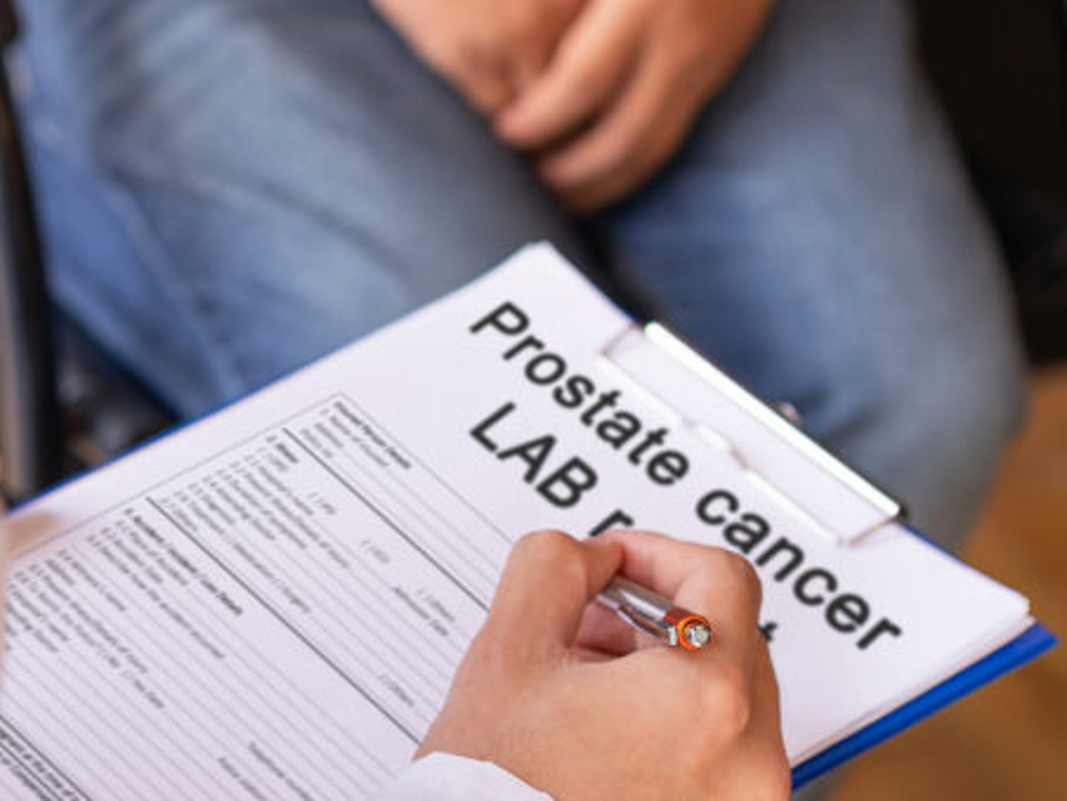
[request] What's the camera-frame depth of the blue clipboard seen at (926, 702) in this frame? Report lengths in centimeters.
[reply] 84
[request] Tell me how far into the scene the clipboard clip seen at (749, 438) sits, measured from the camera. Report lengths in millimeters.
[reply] 916
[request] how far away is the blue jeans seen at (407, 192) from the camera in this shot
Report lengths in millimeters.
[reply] 1115
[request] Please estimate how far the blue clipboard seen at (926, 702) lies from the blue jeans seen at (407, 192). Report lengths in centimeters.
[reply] 36
